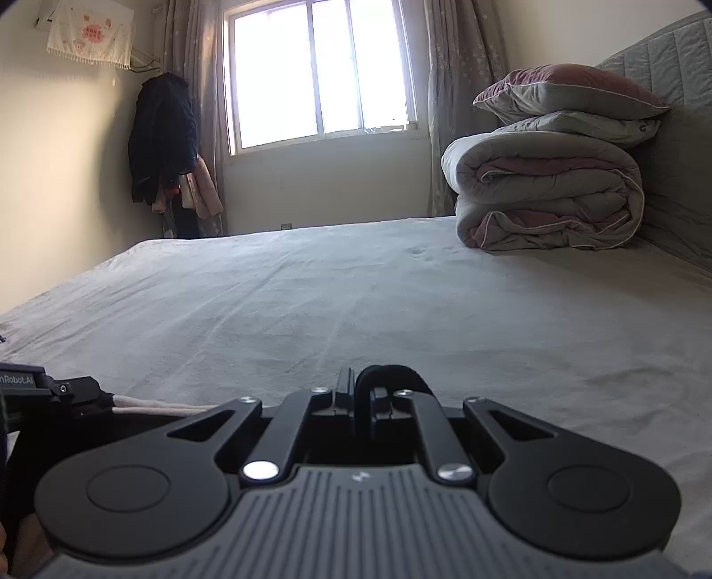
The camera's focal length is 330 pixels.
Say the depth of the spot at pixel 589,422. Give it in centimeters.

18.8 cm from the camera.

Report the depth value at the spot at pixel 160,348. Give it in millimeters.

It's about 380 mm away.

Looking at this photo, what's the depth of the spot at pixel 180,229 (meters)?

Depth: 2.199 m.

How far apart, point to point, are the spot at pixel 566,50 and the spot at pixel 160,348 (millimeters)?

Approximately 1812 mm.

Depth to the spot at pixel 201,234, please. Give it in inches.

Looks like 89.0 in.

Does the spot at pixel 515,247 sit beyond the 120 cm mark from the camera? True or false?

false

